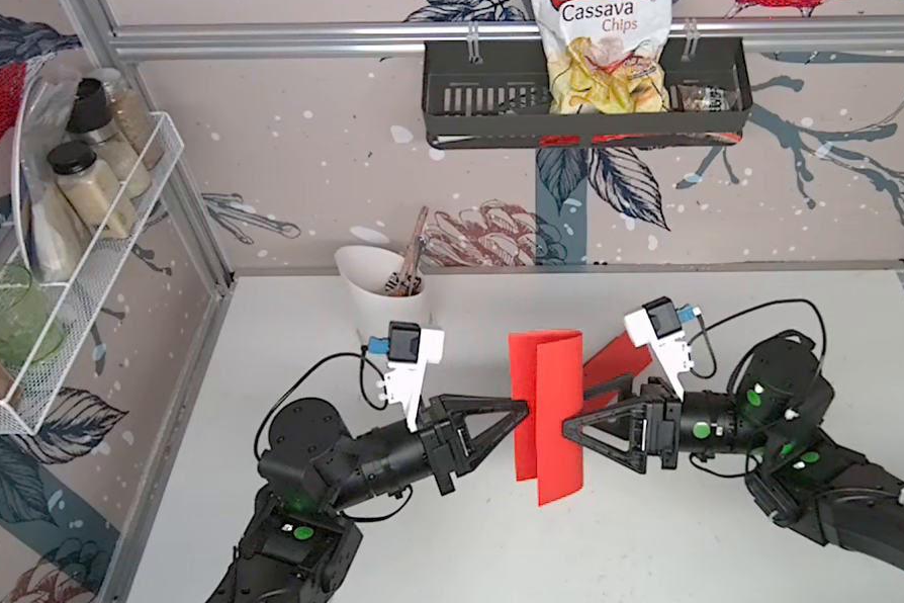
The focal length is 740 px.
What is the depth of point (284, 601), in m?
0.548
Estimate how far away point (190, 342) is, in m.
1.206
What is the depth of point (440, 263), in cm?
127.5
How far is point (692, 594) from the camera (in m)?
0.886
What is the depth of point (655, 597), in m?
0.887
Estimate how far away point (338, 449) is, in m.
0.576
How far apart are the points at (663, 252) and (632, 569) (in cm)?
56.2
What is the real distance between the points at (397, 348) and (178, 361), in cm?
70.1
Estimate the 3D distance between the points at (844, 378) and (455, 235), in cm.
65.4
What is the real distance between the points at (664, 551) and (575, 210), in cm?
56.8
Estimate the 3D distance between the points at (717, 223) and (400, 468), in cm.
79.2
